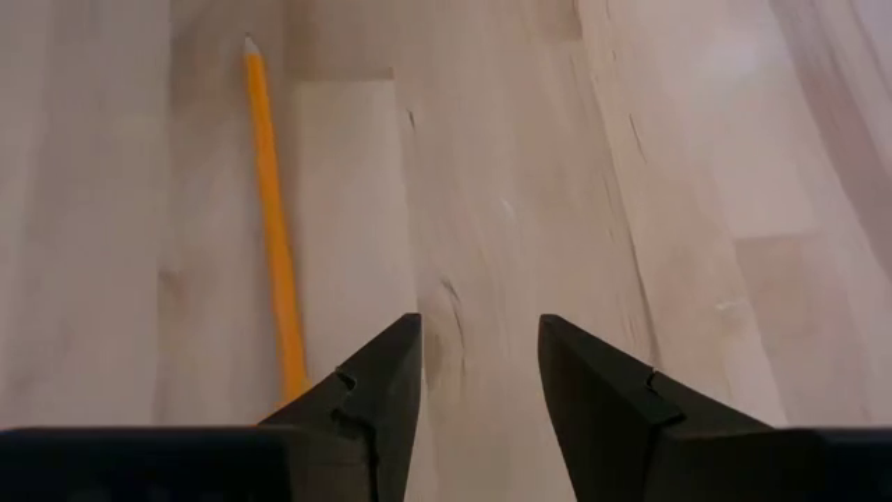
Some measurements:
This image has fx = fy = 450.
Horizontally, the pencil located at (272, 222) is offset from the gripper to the left.
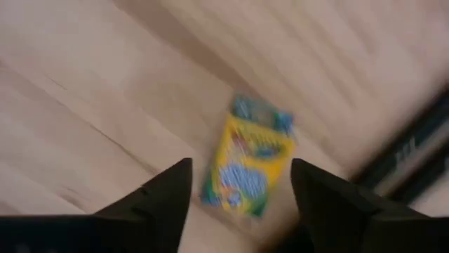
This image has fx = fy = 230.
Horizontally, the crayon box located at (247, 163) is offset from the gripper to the right.
